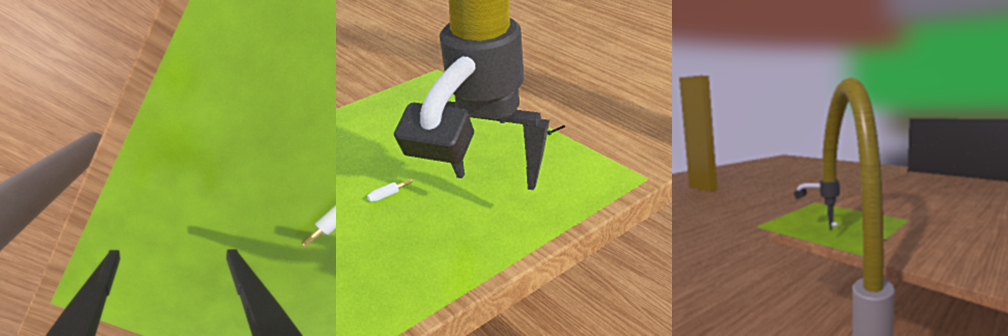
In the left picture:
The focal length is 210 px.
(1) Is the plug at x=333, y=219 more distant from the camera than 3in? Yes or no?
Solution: Yes.
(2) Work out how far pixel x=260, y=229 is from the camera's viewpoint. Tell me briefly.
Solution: 6.2in or so.
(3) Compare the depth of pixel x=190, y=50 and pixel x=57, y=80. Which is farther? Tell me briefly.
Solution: pixel x=57, y=80
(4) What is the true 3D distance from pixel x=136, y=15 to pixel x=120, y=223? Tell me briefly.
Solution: About 26.8in apart.
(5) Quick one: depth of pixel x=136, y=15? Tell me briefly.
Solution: Looks like 24.5in.
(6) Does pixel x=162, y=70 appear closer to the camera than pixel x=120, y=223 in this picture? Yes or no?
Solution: Yes.
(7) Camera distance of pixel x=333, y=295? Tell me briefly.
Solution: Approximately 7.2in.
